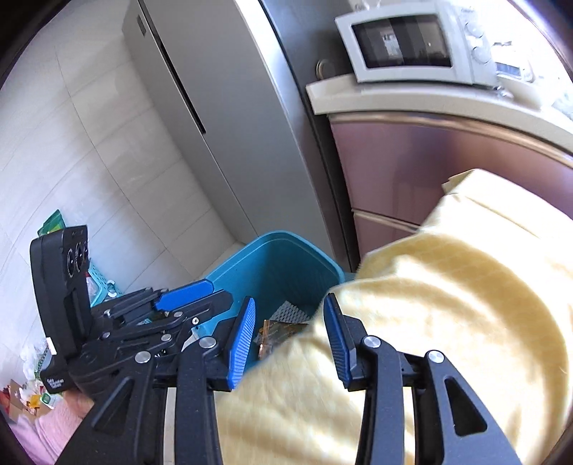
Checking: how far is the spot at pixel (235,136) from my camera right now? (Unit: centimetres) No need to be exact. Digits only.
68
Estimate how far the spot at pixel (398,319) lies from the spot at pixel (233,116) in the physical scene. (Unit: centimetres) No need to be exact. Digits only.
71
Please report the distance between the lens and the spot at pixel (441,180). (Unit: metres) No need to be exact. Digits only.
0.41
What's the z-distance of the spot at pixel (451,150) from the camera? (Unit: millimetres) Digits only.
340
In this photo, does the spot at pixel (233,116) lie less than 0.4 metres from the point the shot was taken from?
no
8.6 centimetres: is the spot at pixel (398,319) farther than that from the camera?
yes
